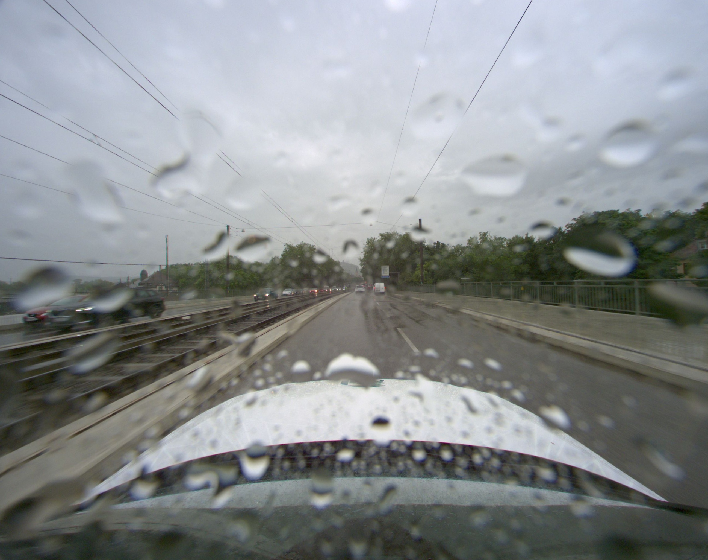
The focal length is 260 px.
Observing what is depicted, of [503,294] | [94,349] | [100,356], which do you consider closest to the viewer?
[100,356]

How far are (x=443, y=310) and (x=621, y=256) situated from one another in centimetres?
3241

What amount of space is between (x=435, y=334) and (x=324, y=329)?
3297 mm

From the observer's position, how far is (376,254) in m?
68.5

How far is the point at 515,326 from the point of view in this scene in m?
7.72

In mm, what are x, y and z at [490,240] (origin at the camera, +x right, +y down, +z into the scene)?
(27155, -7767, 54692)

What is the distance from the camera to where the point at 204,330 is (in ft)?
27.1

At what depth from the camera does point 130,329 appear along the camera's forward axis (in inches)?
359

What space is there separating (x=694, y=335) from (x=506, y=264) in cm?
4497

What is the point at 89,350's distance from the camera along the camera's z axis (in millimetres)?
5704

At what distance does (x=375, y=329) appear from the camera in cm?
820

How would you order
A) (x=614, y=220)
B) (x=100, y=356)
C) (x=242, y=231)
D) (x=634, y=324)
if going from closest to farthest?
(x=100, y=356), (x=634, y=324), (x=242, y=231), (x=614, y=220)

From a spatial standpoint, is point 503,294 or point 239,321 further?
point 503,294

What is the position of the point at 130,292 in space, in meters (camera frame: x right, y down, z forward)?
(-11.11, 0.69, 12.86)

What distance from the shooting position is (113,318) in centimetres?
1143

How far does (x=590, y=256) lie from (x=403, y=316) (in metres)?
35.0

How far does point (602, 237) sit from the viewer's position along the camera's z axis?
32618 millimetres

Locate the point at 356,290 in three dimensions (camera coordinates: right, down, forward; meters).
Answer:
(-0.54, 2.20, 48.67)

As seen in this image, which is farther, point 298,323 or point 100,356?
point 298,323

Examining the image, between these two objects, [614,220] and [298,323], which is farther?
[614,220]

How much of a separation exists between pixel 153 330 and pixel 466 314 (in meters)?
11.4

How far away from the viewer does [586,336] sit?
6.00 meters

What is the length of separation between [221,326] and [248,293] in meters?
42.1
